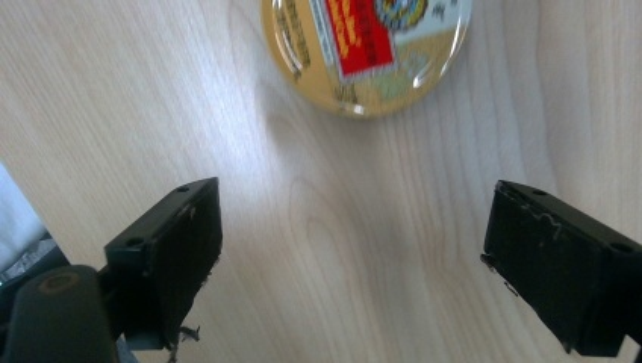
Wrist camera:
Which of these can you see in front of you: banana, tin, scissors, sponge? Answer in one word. Tin
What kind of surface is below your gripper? It is a light surface with a wood grain pattern.
How big is the depth gap between the desk at <341, 250> and the surface at <589, 325>? I need it in cm. Number only. 10.2
I need to know: is the surface at <451, 76> nearer the camera than the surface at <432, 229> is? Yes.
Need depth of the surface at <338, 130> from the camera. I need it in cm. Number only. 14.4
I need to know which is nearer the camera, the surface at <280, 324> or the surface at <162, 144>. surface at <162, 144>
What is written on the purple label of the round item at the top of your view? The label is red, not purple.
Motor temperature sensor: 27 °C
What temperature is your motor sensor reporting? My motor temperature sensor reads 27 °C.
